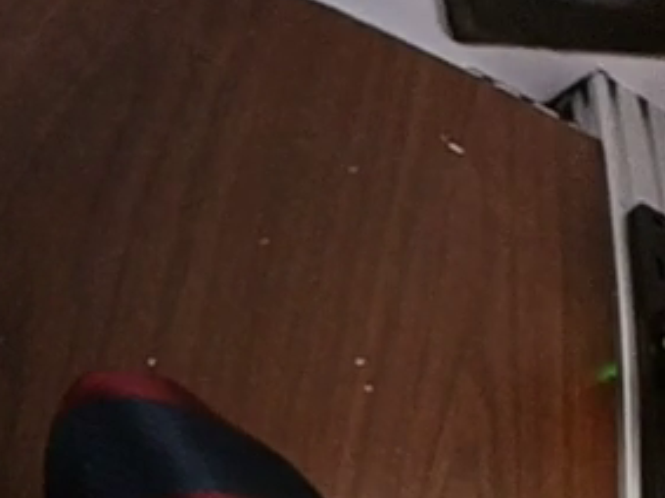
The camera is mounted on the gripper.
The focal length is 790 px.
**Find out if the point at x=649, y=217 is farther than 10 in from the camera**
Yes

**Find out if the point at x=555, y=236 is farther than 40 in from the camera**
No

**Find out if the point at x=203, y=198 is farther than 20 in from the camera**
No

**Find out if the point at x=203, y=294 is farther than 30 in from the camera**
No

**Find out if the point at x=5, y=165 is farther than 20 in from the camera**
No

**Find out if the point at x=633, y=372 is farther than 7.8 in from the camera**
Yes

